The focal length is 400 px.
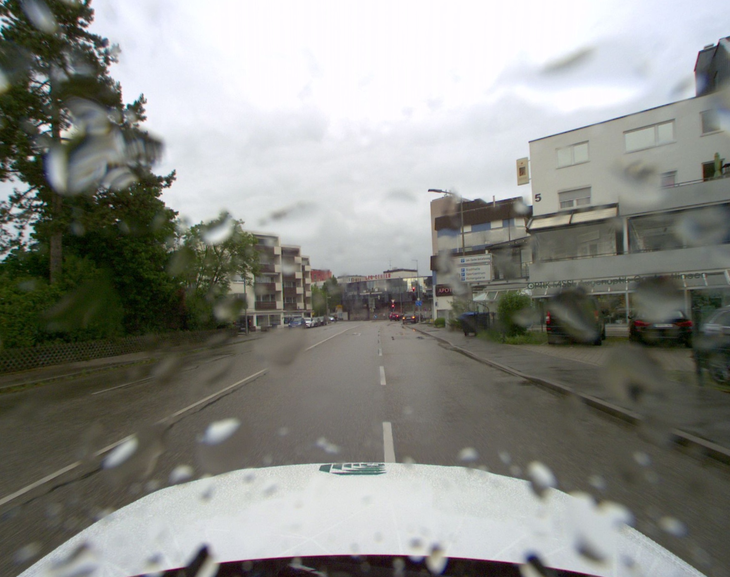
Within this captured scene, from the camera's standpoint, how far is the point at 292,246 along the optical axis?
7278 cm

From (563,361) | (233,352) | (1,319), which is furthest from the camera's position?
(233,352)

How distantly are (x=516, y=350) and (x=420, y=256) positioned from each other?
35.6ft

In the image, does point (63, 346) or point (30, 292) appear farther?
point (63, 346)

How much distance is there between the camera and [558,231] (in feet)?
92.9

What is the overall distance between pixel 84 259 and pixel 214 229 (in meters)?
10.2

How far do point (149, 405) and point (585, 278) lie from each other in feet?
83.2

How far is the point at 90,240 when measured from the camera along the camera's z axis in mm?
19321

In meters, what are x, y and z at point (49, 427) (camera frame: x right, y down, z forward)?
(-4.86, 2.10, 5.80)

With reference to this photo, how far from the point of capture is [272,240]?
61.7 meters

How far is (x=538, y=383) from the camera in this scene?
851cm

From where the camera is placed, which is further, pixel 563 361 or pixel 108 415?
pixel 563 361

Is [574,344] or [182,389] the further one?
[574,344]

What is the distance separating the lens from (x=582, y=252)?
28.7 m

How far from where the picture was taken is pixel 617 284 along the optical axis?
978 inches

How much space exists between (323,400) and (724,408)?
5.70 meters

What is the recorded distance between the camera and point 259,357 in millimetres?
15022

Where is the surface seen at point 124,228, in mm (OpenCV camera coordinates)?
(-11871, -2855, 19289)

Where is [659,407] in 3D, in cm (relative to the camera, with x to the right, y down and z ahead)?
(408, 164, 571)

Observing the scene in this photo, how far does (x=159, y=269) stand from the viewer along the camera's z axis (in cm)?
2200

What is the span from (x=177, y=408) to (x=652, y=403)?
7.35 m

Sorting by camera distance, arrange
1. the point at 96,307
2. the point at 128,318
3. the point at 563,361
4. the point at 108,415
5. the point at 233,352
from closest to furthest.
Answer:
1. the point at 108,415
2. the point at 563,361
3. the point at 96,307
4. the point at 233,352
5. the point at 128,318

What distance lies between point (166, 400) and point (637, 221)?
93.2 ft
